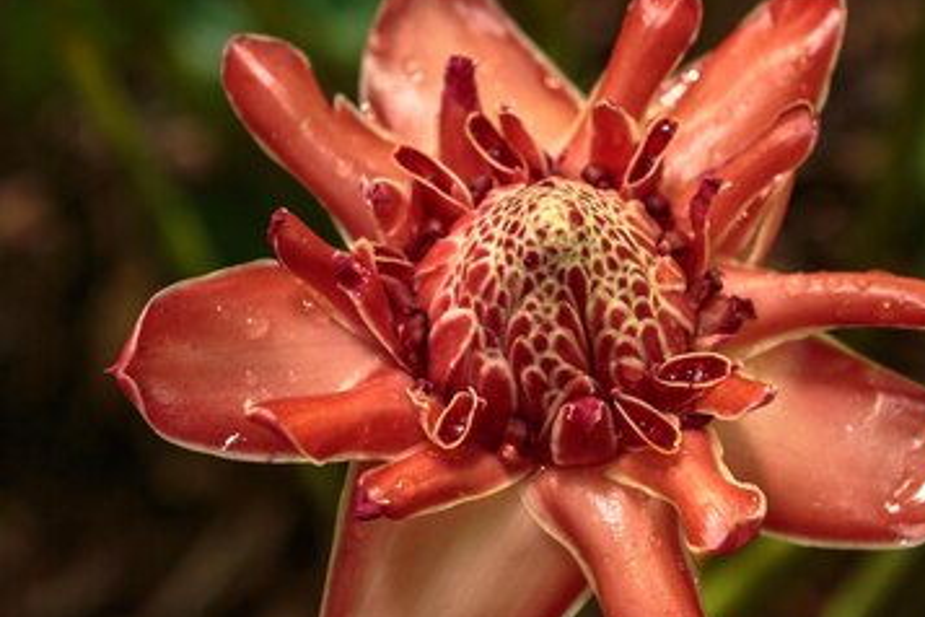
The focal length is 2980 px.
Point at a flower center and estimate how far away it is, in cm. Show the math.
Location: (558, 327)
Edges: (462, 219), (669, 449)
Size in the image = sqrt((669 - 462)^2 + (449 - 219)^2) = 309 px
Actual size ≈ 5.2 cm
Distance from the camera = focal length * actual size / size in the image = 2980 * 5.2 / 309 = 50.1 cm
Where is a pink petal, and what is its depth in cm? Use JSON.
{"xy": [646, 613], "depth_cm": 47.4}
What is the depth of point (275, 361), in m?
0.503
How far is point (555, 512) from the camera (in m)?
0.488
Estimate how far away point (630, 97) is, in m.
0.524
